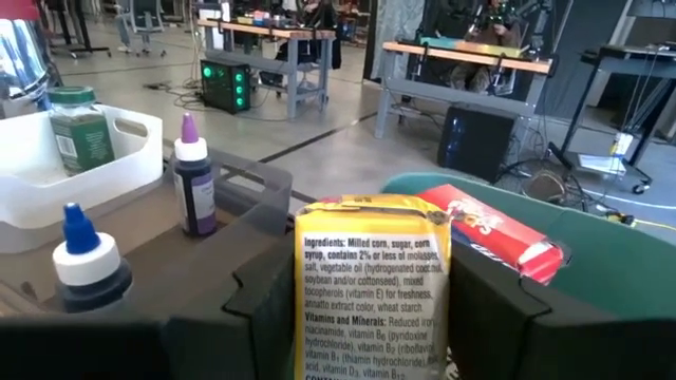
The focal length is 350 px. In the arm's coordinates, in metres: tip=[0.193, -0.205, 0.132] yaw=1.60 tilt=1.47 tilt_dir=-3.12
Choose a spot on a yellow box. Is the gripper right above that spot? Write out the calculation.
Yellow box: pixel (370, 290)
Spot straight below the gripper: (368, 246)
Error right in the image ≈ -0.003 m
Error up in the image ≈ -0.025 m
Image right, in the arm's axes = (cos(yaw), sin(yaw)) = (cos(1.60), sin(1.60)) = (-0.029, 1.000)
Image up, in the arm's axes = (-sin(yaw), cos(yaw)) = (-1.000, -0.029)
Move = error right × image right + error up × image up = -0.003 × (-0.029, 1.000) + (-0.025) × (-1.000, -0.029) = (0.025, -0.002) m
New position = tip + move = (0.193, -0.205) + (0.025, -0.002) = (0.218, -0.207) m
Distance to move = √(0.025² + (-0.002)²) = 0.025 m
Lined up (within 0.02 m)? 0.025 ≥ 0.02, so no
